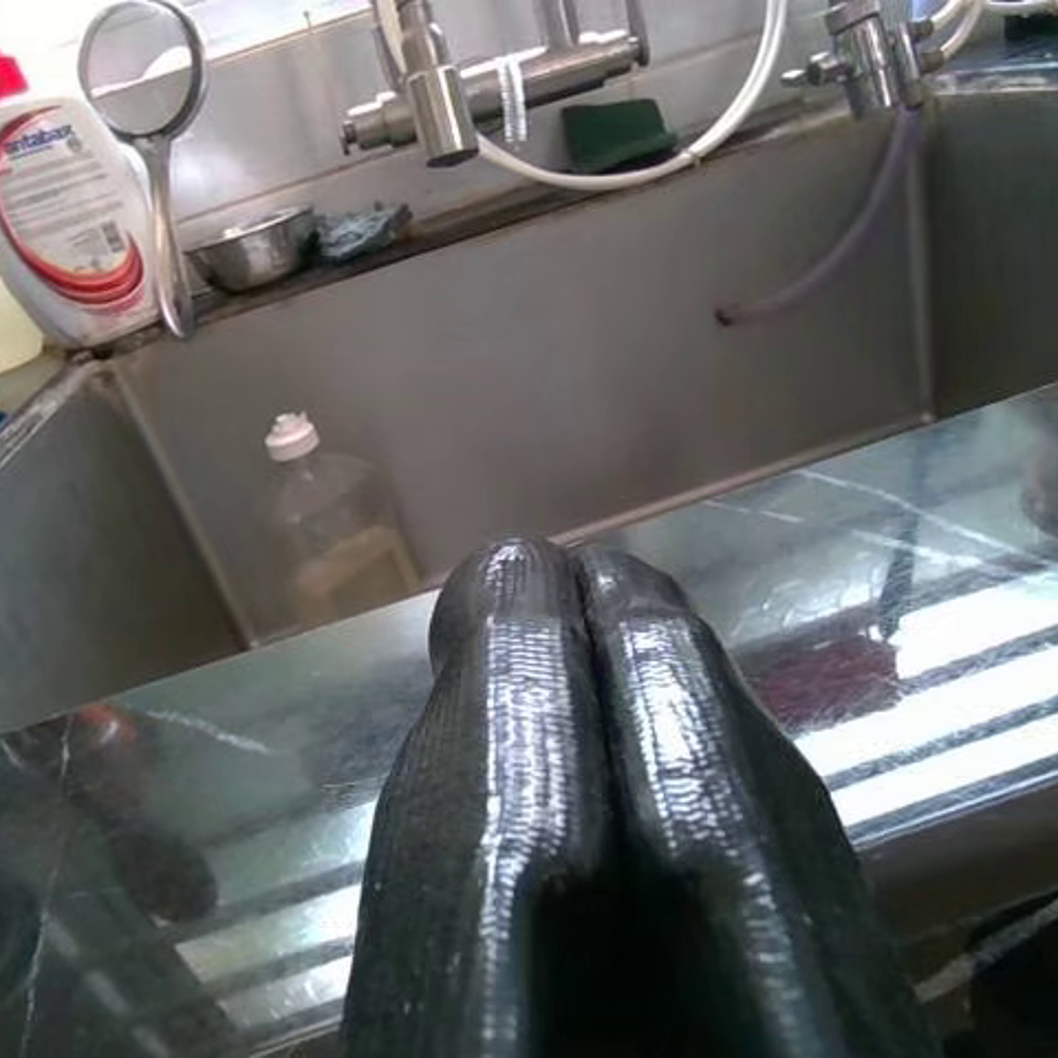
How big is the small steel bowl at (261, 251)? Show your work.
Actual size ≈ 7.2 cm
Edges: (202, 273), (314, 232)
Apparent size = √((314 − 202)² + (273 − 232)²) = 119 px
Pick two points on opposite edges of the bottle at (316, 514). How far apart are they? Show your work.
Actual size ≈ 6.9 cm
Edges: (277, 528), (386, 492)
Apparent size = √((386 − 277)² + (528 − 492)²) = 115 px
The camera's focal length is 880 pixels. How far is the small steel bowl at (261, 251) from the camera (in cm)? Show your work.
Depth = focal length × actual size ÷ apparent size = 880 × 7.2 ÷ 119 = 53.2 cm
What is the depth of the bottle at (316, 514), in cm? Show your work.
Depth = focal length × actual size ÷ apparent size = 880 × 6.9 ÷ 115 = 52.8 cm
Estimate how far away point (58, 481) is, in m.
0.424
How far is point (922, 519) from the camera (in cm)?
14.7
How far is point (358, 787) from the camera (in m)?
0.127
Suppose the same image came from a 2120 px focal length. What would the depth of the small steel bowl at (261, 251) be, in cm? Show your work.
Depth = focal length × actual size ÷ apparent size = 2120 × 7.2 ÷ 119 = 128.3 cm
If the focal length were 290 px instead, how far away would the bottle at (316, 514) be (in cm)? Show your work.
Depth = focal length × actual size ÷ apparent size = 290 × 6.9 ÷ 115 = 17.4 cm
